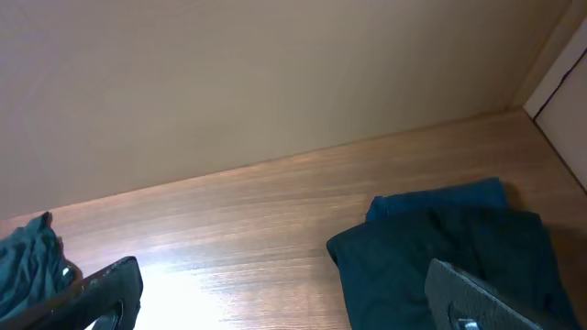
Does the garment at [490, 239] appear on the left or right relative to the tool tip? The garment at [490, 239]? right.
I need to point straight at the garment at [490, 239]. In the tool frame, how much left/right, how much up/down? Go 26.3cm right and 18.3cm down.
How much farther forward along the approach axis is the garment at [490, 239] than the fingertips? Estimated 24.5cm.
